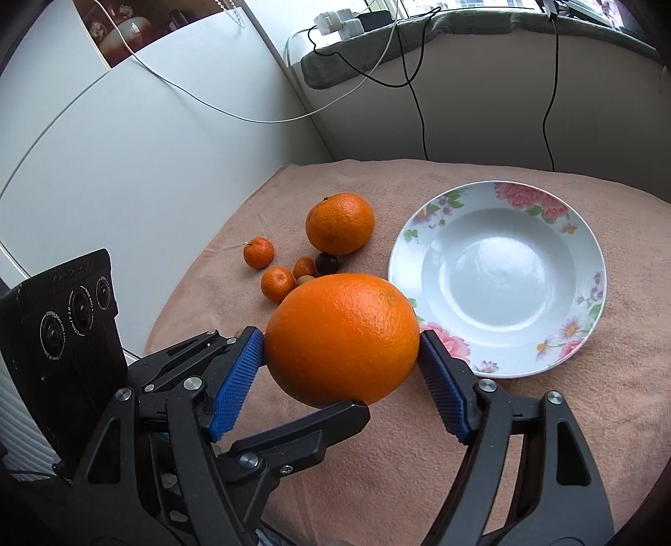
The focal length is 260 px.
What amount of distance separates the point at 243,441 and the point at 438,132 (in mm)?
485

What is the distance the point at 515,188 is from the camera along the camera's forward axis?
187mm

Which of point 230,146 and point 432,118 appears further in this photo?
point 230,146

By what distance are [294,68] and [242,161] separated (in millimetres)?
240

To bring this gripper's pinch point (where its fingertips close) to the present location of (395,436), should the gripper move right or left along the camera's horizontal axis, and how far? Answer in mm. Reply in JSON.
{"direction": "right", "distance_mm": 38}

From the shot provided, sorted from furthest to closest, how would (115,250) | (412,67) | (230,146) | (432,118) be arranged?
(230,146), (432,118), (412,67), (115,250)

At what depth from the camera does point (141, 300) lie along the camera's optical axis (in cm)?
33.6

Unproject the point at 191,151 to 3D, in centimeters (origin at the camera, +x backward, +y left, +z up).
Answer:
(-35.6, 24.5, 19.3)

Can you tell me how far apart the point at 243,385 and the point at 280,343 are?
0.075 feet

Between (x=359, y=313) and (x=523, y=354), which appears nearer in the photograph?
(x=359, y=313)

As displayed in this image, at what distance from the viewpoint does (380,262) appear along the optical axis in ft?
0.810

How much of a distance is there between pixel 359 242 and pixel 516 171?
0.212 metres

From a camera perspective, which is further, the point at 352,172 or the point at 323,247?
the point at 352,172

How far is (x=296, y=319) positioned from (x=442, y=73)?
1.366 ft

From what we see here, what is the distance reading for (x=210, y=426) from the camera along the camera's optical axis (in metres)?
0.058

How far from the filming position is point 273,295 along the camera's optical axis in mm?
260

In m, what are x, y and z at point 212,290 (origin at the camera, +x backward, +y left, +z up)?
(-0.343, 0.180, -0.036)

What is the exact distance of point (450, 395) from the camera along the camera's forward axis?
0.072 meters

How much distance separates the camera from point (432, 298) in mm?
186

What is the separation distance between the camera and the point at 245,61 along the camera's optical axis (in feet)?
1.212

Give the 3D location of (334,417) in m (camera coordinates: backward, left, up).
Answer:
(-0.080, 0.001, -0.053)

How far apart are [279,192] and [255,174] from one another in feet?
0.265

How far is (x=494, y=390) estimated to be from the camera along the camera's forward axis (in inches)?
2.56

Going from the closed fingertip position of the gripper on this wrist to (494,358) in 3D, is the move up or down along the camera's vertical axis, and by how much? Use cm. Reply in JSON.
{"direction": "down", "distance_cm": 2.0}

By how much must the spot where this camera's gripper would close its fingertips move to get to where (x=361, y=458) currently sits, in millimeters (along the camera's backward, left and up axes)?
(-13, -16, -96)

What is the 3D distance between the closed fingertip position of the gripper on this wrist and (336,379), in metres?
0.043

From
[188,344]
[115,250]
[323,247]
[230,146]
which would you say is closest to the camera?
[188,344]
